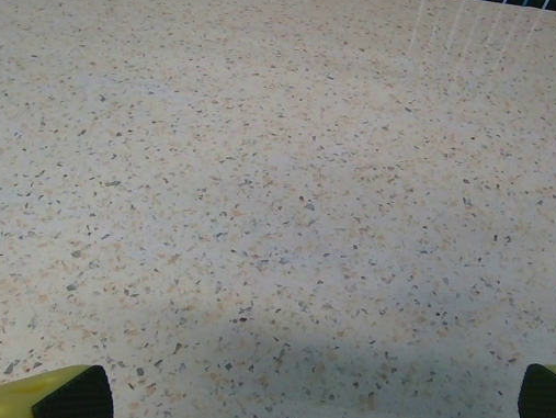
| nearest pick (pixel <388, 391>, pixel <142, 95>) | pixel <388, 391> |
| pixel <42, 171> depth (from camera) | 231 mm |
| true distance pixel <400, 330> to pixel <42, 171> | 195 mm |
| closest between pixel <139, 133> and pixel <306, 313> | pixel <306, 313> |
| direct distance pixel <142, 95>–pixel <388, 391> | 223 mm |
